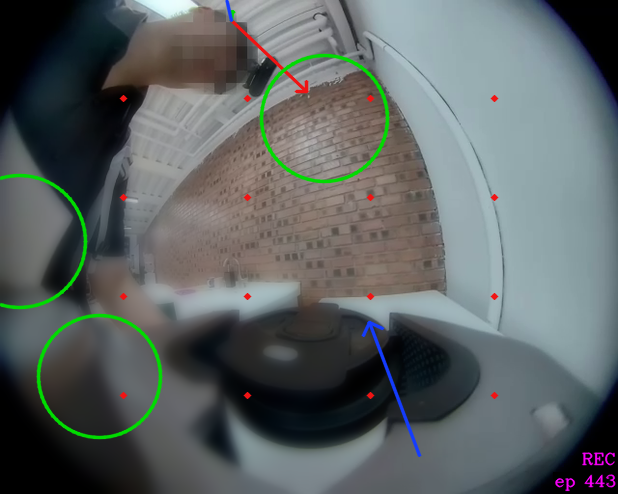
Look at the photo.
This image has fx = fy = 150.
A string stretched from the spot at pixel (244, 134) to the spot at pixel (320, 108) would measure eighty-six centimetres.
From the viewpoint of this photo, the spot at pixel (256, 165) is one hundred fourteen centimetres away.
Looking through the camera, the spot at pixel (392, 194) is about seventy-two centimetres away.
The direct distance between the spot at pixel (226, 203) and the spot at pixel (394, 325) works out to one hundred fifty-seven centimetres.
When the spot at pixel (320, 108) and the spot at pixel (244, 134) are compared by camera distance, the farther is the spot at pixel (244, 134).
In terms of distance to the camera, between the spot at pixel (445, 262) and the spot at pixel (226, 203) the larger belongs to the spot at pixel (226, 203).
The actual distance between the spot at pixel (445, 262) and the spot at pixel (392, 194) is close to forty-six centimetres.
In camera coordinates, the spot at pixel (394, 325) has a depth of nine centimetres.
